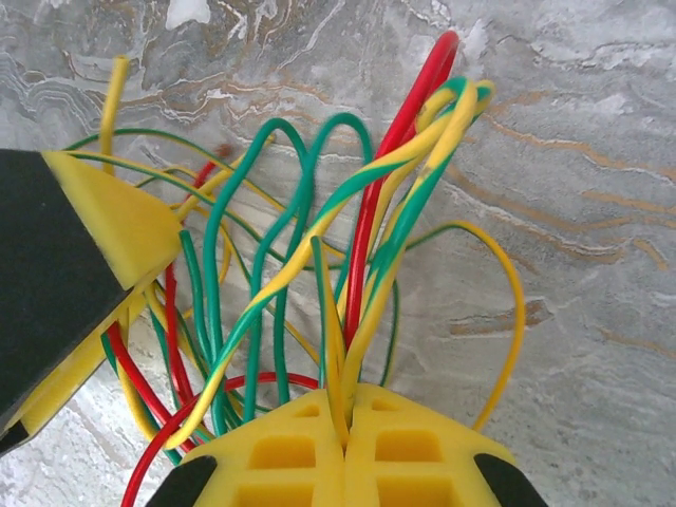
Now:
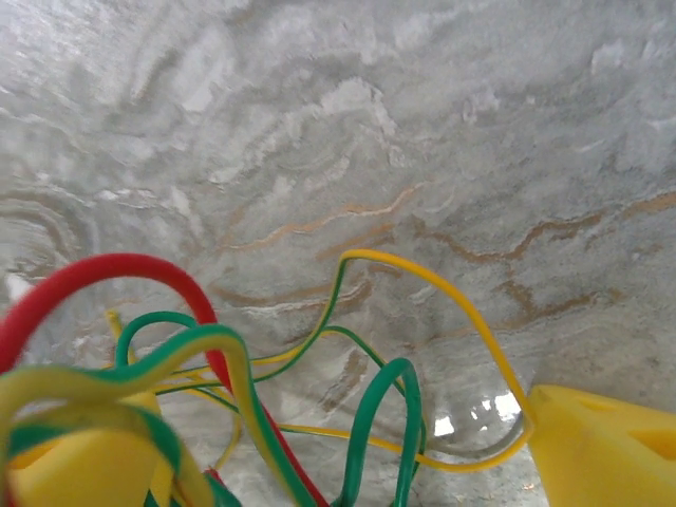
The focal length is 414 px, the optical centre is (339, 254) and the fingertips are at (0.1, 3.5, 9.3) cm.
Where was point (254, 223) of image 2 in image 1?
[543, 117]
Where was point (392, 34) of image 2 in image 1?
out of view
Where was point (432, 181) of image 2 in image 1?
out of view
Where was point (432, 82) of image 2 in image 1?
out of view
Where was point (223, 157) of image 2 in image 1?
[570, 34]
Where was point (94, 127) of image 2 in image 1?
out of view
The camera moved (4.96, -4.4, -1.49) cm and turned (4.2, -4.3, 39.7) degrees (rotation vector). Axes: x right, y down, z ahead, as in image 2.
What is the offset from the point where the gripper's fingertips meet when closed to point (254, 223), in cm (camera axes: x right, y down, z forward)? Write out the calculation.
Match in image 1: (543, 117)
Lens distortion: small
Corrected for the turn = (543, 117) rotated by (-4.2, 4.3, -39.7) degrees = (447, 37)
Parallax in x = 447 - 254 = 193 px
Pixels from centre = 447 - 339 = 108 px
Depth = (focal length · move right - pixels from centre · move ahead) / parallax = (414 · 4.96 - 108 · (-1.49)) / 193 = (2053.44 - (-160.92)) / 193 = 2214.36 / 193 = 11.5 cm
Right of the camera = (x - centre x) · depth / focal length = (254 - 339) · 11.5 / 414 = -2.4 cm
Down from the camera = (y - centre y) · depth / focal length = (223 - 254) · 11.5 / 414 = -0.9 cm
From the fingertips = (right, down, depth) - fingertips = (-2.4, -0.9, 11.5) - (0.1, 3.5, 9.3) = (-2.5, -4.4, 2.2) cm
Would the fingertips close on that exact spot? no
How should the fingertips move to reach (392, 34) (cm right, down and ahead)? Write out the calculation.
Match in image 1: out of view, so can't triangulate
Estimated depth ≈ 8.7 cm
Right of the camera = (x - centre x) · depth / focal length = (392 - 339) · 8.7 / 414 = 1.1 cm
Down from the camera = (y - centre y) · depth / focal length = (34 - 254) · 8.7 / 414 = -4.6 cm
From the fingertips = (right, down, depth) - fingertips = (1.1, -4.6, 8.7) - (0.1, 3.5, 9.3) = (1.0, -8.1, -0.6) cm
Would the fingertips close on that exact spot? no
